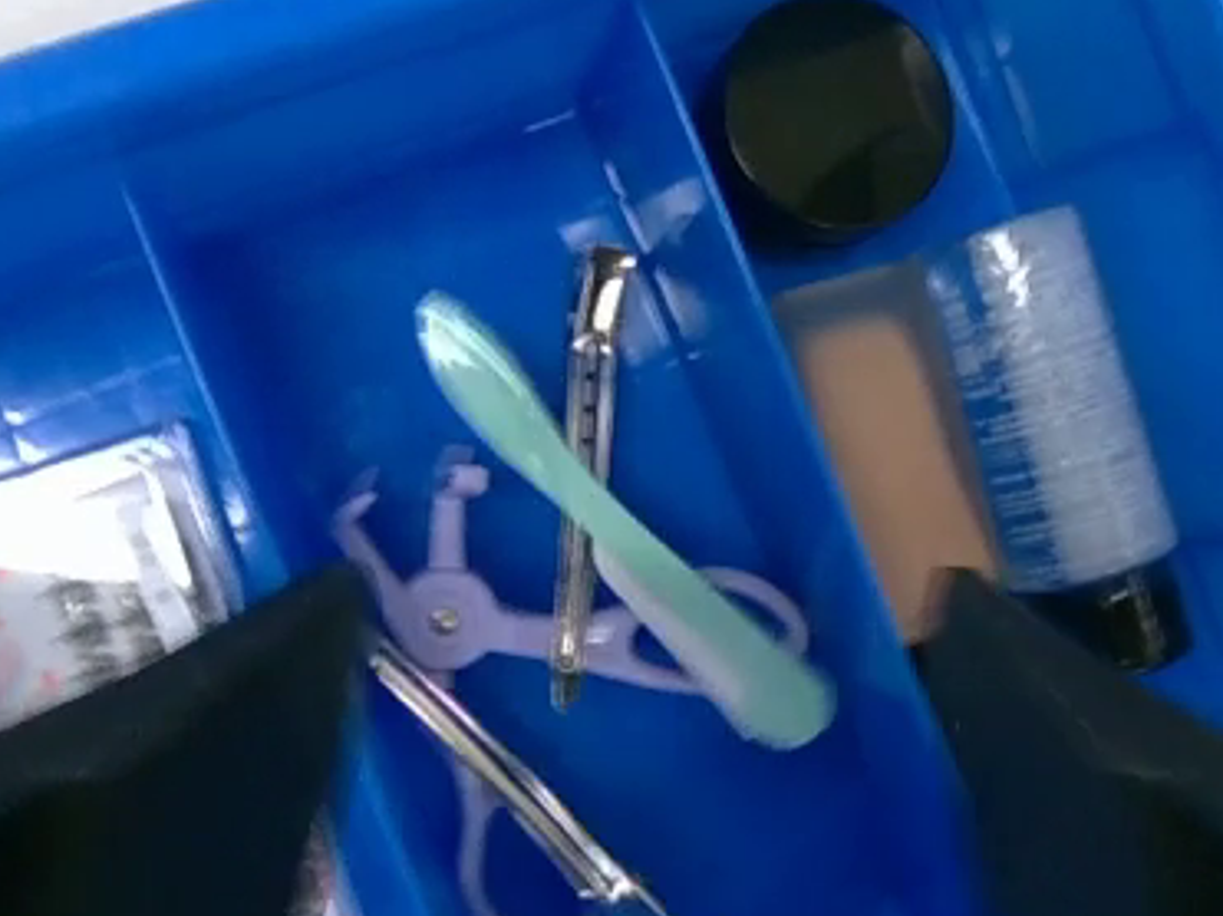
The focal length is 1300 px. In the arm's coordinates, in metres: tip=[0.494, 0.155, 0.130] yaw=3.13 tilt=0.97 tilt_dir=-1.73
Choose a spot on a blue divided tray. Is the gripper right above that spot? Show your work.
Blue divided tray: at (186, 215)
Going straight down, the gripper lands at: (566, 574)
Gap right in the image ~ -0.066 m
Gap up in the image ~ 0.059 m
Image right, in the arm's axes = (cos(yaw), sin(yaw)) = (cos(3.13), sin(3.13)) = (-1.000, 0.012)
Image up, in the arm's axes = (-sin(yaw), cos(yaw)) = (-0.012, -1.000)
Move = gap right * image right + gap up * image up = -0.066 * (-1.000, 0.012) + 0.059 * (-0.012, -1.000) = (0.065, -0.060) m
Target = tip + move = (0.494, 0.155) + (0.065, -0.060) = (0.559, 0.095) m
Length of the move = sqrt(0.065**2 + (-0.060)**2) = 0.088 m
Lined up (within 0.02 m)? 0.088 >= 0.02, so no
